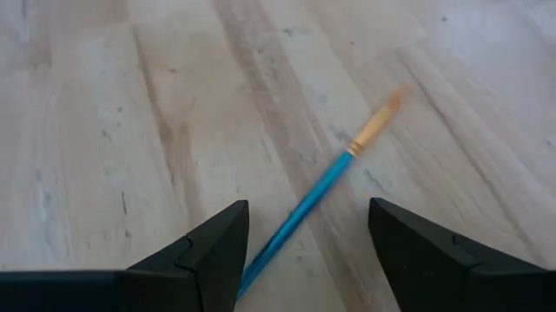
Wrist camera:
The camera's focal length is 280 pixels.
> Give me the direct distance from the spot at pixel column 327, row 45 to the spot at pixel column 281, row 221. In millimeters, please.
88 mm.
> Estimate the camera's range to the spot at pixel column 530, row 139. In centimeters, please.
11.1 cm.
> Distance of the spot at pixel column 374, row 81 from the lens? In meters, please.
0.128 m.
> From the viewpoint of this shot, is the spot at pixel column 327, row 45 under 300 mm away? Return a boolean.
True
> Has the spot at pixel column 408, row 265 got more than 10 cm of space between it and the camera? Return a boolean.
False
